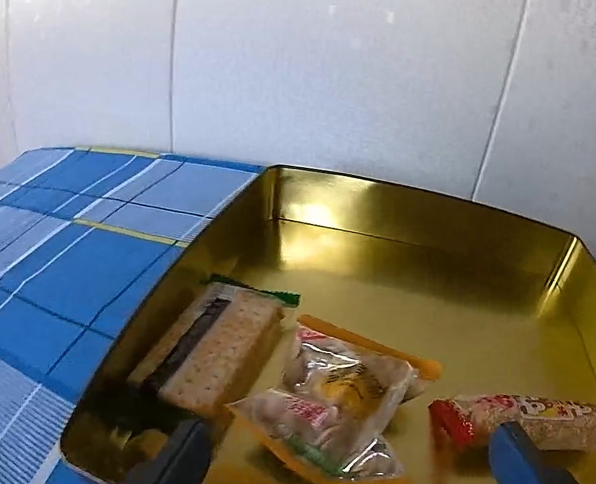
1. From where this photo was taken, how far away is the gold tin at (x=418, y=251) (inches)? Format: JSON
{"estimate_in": 12.9}
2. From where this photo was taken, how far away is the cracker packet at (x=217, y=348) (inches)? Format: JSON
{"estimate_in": 7.4}
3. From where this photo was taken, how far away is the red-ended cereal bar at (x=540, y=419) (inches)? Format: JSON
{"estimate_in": 6.0}
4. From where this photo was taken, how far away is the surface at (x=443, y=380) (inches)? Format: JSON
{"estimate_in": 8.2}
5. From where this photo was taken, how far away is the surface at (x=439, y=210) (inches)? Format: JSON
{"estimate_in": 12.5}
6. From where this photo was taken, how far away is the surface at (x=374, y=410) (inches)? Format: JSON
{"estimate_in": 6.0}
